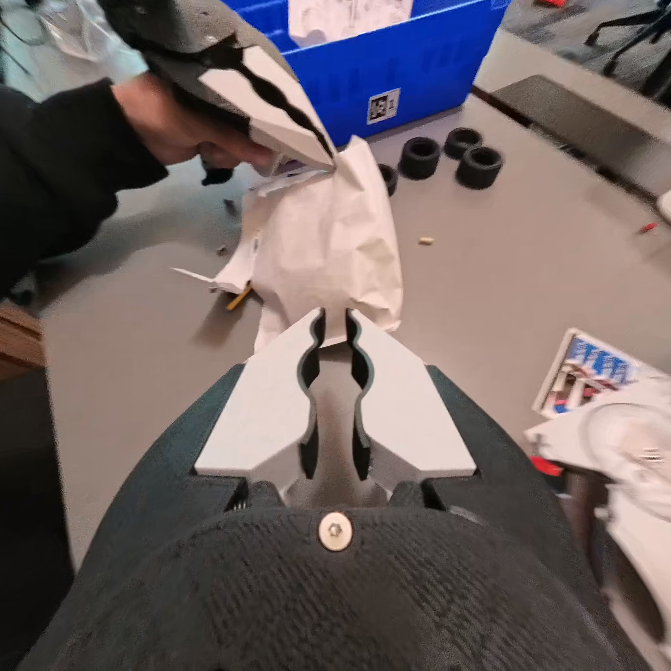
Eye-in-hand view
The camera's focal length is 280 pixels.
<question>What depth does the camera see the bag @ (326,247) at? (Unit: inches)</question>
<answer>7.8in</answer>
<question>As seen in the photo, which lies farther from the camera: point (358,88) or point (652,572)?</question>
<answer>Point (358,88)</answer>
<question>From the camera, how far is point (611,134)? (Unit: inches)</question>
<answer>13.7in</answer>
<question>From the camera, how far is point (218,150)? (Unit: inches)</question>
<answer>9.5in</answer>
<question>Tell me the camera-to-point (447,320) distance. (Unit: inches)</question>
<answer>9.7in</answer>
